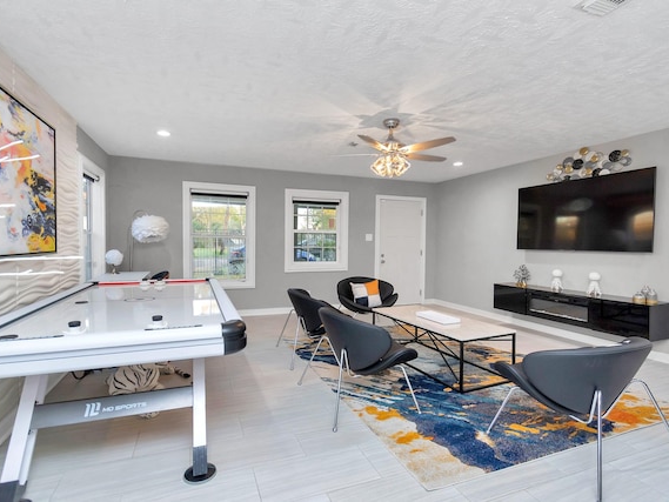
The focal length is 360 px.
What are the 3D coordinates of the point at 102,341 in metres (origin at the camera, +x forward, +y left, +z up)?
(1.55, 1.01, -0.39)

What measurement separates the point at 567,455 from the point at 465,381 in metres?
1.09

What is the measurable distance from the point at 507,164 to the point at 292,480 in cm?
522

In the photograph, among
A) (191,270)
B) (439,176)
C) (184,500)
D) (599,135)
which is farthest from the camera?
(439,176)

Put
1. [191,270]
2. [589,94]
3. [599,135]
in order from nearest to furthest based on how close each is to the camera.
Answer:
[589,94], [599,135], [191,270]

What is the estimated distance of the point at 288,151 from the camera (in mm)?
4750

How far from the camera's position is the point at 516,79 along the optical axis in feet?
9.09

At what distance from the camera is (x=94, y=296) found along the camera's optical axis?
109 inches

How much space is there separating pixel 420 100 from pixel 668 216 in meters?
2.99

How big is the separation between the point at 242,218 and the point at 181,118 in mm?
2453

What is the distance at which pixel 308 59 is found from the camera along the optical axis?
246cm

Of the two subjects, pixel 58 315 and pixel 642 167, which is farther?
pixel 642 167

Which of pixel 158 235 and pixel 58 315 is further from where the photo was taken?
pixel 158 235

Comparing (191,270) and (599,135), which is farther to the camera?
(191,270)

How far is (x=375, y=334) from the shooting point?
95.4 inches

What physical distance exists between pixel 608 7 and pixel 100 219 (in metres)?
5.23

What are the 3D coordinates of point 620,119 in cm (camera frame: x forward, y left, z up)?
(360, -273, 126)

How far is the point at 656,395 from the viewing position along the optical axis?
3.09 m

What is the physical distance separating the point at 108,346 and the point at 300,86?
7.41ft

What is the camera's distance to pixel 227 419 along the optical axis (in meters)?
2.53

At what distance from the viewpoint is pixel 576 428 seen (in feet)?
8.34

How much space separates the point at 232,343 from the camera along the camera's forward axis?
175 centimetres

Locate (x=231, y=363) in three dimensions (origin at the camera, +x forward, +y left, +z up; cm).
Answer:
(360, 103, -112)
